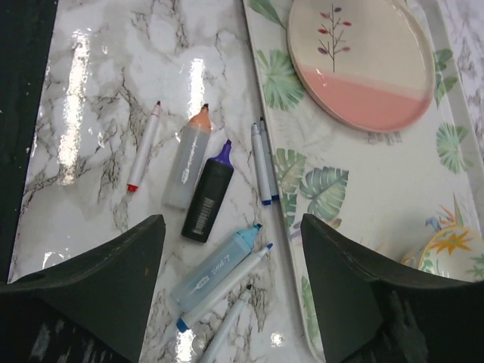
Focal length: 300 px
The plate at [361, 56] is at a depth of 35.5 cm.
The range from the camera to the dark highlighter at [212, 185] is 26.9 cm.
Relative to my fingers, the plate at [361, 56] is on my right.
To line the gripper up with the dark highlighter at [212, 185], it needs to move 2.1 cm left.
